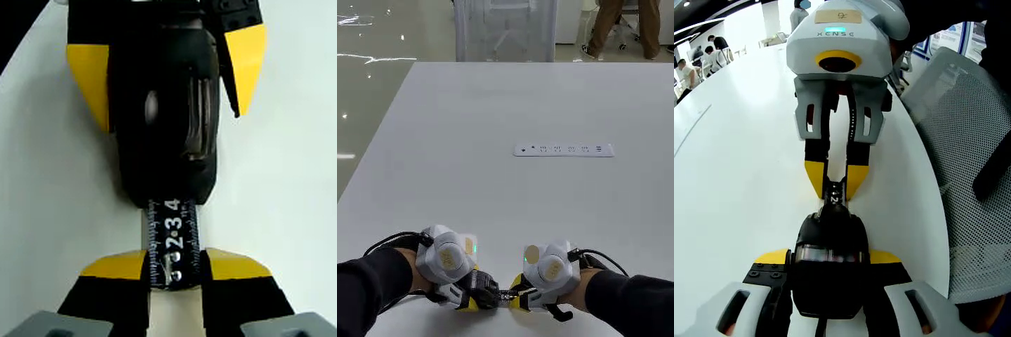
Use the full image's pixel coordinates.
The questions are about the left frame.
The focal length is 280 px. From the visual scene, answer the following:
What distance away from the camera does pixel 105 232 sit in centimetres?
14.3

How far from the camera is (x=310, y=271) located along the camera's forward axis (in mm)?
124

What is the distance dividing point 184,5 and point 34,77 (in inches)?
6.64

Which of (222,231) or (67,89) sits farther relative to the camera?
(67,89)

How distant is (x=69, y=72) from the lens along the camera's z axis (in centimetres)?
21.6

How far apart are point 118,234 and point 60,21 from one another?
0.850 ft

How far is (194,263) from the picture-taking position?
11.7 centimetres

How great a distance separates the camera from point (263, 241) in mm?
136

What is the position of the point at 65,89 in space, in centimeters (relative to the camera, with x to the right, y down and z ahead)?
(-8.3, -6.2, 20.4)

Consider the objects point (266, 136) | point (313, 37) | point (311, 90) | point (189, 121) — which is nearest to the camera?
point (189, 121)

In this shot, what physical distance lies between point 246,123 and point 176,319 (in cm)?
12.7

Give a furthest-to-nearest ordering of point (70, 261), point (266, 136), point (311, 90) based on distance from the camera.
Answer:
point (311, 90), point (266, 136), point (70, 261)

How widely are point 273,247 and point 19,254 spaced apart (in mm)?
138

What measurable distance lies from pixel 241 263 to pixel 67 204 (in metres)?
0.103

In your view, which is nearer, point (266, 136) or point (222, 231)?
point (222, 231)

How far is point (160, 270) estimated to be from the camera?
0.115 m

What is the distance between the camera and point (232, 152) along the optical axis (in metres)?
0.166

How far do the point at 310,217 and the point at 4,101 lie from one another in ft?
0.795

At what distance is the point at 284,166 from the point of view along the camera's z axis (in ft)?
0.518

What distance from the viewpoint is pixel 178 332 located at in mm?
114

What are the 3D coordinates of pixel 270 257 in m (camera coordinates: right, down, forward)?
(0.052, 0.047, 0.131)

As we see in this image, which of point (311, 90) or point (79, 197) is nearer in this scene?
point (79, 197)

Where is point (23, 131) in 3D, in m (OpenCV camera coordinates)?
(-0.106, -0.024, 0.182)
